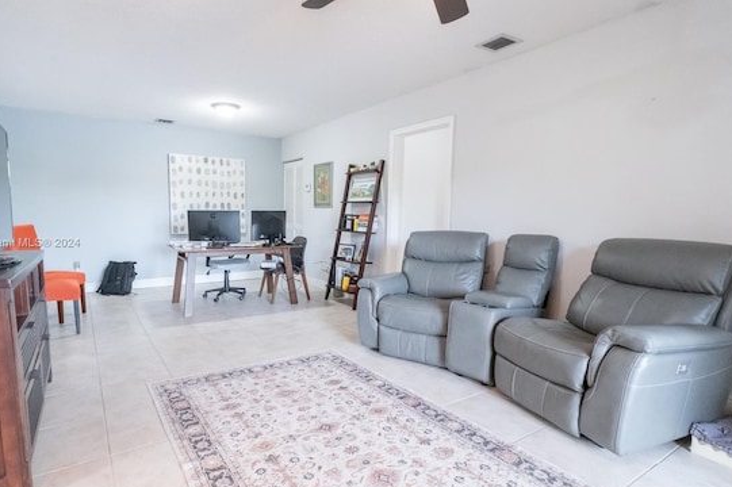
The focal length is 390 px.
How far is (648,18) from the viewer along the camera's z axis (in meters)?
2.56

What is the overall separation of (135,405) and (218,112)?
3.64 m

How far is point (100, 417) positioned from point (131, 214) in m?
4.11

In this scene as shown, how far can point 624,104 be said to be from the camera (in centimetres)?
269

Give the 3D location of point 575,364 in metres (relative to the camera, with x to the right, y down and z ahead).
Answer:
(1.02, 0.59, 1.99)

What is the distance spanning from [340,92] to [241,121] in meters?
1.88

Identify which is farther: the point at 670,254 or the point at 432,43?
the point at 432,43

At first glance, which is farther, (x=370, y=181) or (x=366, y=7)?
(x=370, y=181)

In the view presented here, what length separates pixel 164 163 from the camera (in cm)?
558

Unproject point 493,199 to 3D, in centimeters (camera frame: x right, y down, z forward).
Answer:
(110, -39, 351)

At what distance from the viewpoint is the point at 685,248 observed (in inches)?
88.5

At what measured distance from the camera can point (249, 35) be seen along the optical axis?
2.74 meters

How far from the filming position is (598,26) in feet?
9.09

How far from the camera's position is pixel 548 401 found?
210 cm

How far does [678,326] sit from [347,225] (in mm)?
3622

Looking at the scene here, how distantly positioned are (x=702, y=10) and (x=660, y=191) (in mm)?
1032

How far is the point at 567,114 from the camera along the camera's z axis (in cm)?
298

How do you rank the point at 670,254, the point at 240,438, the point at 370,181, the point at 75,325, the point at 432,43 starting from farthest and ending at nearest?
the point at 370,181
the point at 75,325
the point at 432,43
the point at 670,254
the point at 240,438

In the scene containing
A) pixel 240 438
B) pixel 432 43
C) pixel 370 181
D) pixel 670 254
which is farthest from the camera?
pixel 370 181

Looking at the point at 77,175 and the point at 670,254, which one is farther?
the point at 77,175

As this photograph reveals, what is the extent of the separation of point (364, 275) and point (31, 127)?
4.59m

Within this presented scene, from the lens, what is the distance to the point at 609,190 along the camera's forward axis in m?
2.78

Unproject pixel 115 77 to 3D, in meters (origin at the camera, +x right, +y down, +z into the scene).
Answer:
(-2.35, -1.55, 3.50)
